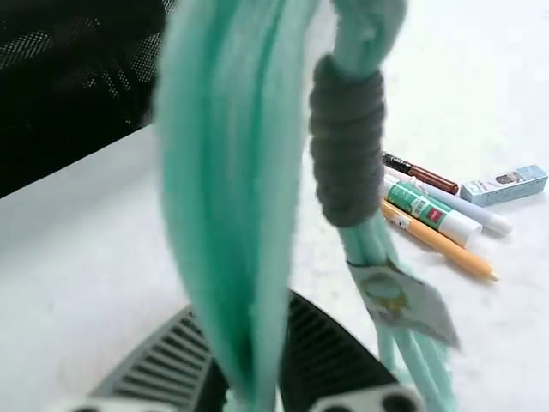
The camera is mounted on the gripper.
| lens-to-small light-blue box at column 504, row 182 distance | 29.4 centimeters |
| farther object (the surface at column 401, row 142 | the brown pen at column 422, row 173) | the surface at column 401, row 142 |
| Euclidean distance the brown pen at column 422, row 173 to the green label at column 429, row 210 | 4.0 centimeters |
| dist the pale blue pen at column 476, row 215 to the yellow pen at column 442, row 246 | 3.8 centimeters |
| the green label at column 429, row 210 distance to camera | 29.4 centimeters |
